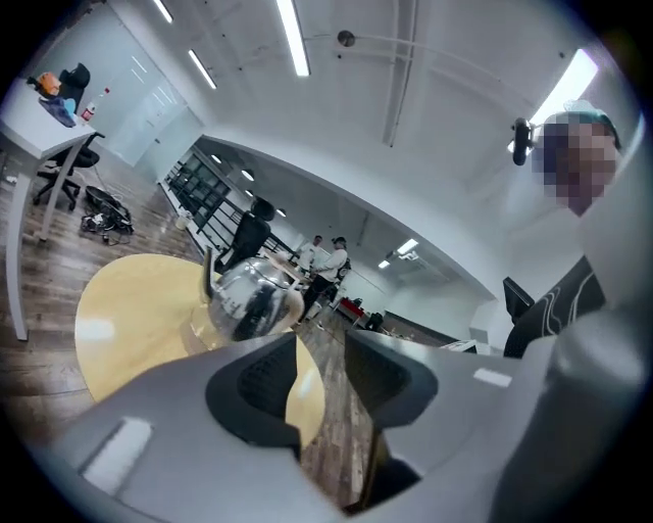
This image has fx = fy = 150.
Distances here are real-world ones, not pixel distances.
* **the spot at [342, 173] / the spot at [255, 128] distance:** 2.69 meters
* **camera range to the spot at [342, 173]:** 2.20 meters
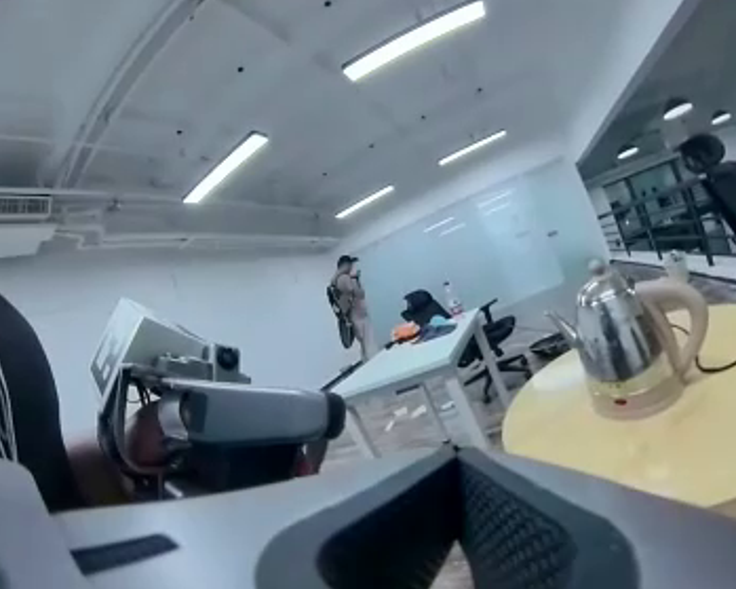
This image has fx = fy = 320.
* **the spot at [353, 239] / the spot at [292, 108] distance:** 3.16 meters
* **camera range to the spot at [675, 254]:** 2.15 meters
